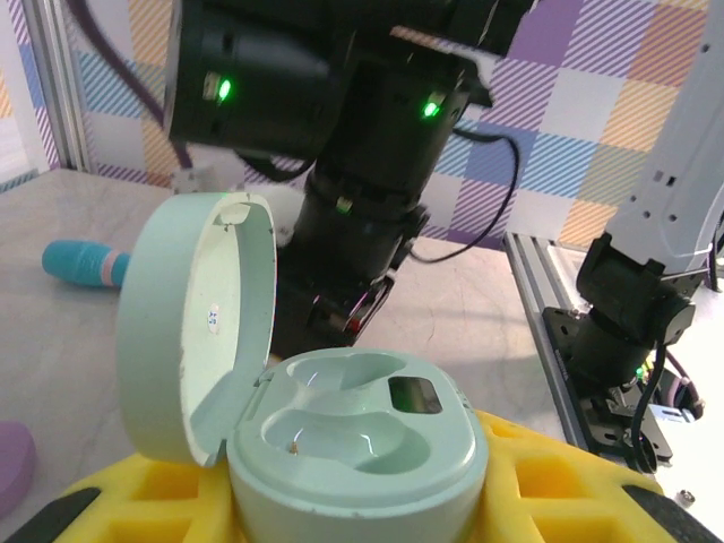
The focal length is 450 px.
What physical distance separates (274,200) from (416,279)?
12.97 inches

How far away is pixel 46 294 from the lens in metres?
0.439

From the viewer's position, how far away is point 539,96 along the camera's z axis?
24.37 inches

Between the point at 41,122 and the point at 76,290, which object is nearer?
the point at 76,290

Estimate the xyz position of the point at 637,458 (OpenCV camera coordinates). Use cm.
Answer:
(23.0, 15.1, 35.8)

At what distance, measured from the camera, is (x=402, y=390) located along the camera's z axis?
0.079m

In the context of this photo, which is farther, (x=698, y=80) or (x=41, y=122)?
(x=41, y=122)

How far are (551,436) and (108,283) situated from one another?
44.2 cm

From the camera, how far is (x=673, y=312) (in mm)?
350

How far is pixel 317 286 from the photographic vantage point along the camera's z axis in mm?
221

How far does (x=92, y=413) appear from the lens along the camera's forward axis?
33.4 cm

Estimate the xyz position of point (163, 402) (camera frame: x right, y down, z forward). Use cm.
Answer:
(-2.2, 1.5, 5.0)

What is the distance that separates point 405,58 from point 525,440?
15.7 centimetres

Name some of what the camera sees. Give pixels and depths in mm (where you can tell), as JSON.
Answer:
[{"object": "pale green charging case", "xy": [356, 441], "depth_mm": 65}, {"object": "lid", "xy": [192, 328]}]

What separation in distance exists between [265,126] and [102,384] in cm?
29.8

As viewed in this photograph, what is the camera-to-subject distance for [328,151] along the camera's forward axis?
20.3 cm

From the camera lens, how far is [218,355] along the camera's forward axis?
3.42 inches

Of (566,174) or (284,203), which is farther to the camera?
(566,174)
